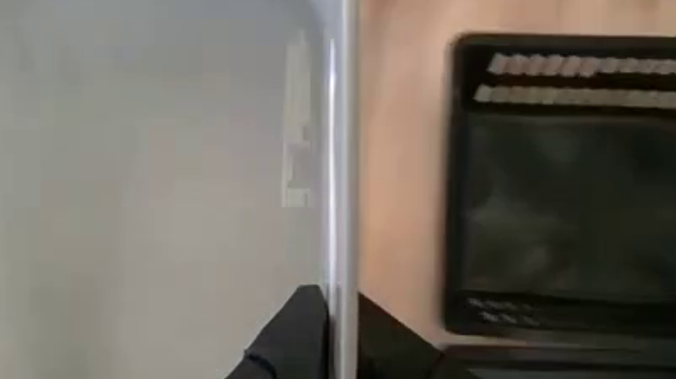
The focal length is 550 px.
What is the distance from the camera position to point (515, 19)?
26.9 cm

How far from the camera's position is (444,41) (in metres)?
0.269

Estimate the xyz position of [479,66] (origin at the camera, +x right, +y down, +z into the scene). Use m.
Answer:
(0.055, -0.048, 0.224)

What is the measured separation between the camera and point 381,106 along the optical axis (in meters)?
0.265

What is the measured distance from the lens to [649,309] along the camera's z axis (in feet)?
0.820

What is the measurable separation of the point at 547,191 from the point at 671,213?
5.4cm

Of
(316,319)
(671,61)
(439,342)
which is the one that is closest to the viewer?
(316,319)

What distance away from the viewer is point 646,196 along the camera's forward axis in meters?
0.257

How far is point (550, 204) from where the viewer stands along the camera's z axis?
10.13 inches

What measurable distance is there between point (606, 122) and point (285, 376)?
23.8 cm

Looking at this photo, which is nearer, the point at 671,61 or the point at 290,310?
the point at 290,310

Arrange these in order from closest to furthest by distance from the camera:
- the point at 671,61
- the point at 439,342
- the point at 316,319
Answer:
the point at 316,319 → the point at 671,61 → the point at 439,342

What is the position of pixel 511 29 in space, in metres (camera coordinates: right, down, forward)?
(0.081, -0.075, 0.268)

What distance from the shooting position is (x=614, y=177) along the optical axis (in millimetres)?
258

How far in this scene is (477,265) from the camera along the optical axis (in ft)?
0.835

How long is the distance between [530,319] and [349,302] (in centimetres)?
17.5

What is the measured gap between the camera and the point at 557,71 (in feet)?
0.738

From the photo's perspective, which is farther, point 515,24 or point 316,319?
point 515,24

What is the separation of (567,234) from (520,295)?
0.035 metres

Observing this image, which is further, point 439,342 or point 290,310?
point 439,342

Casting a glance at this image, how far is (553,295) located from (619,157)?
69 millimetres

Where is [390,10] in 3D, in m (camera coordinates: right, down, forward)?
(0.024, -0.086, 0.271)

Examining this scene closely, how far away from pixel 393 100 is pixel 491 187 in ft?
0.200
